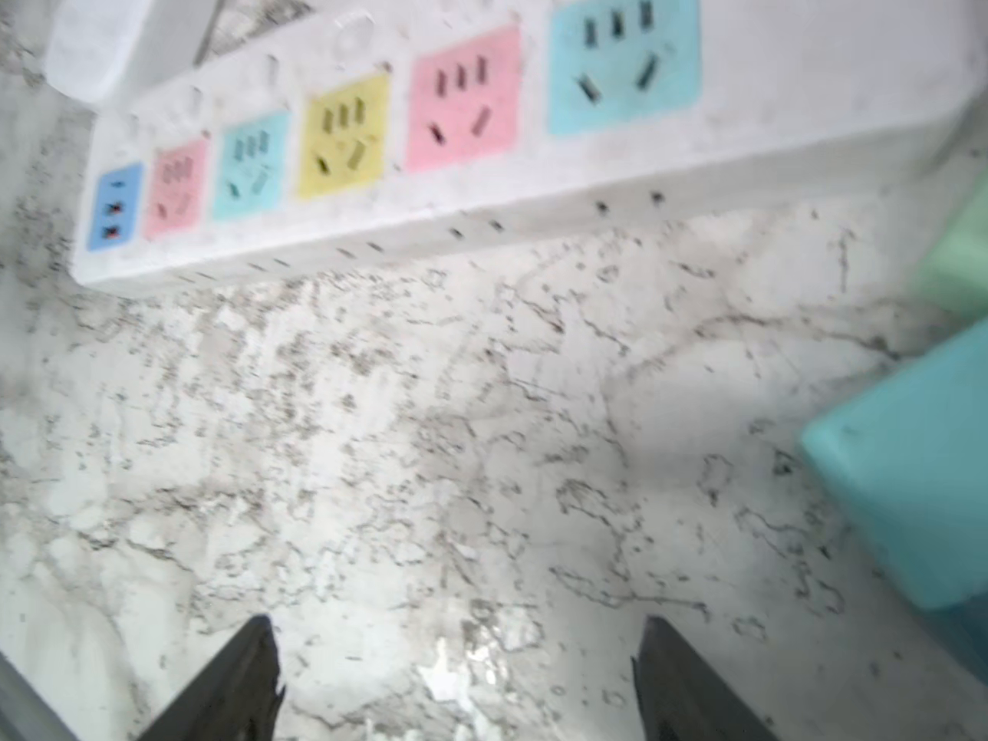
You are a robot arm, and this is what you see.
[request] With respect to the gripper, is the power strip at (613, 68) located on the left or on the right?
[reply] Right.
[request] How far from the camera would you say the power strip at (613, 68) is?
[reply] 12.3 cm.
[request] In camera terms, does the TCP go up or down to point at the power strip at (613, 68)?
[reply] Up.
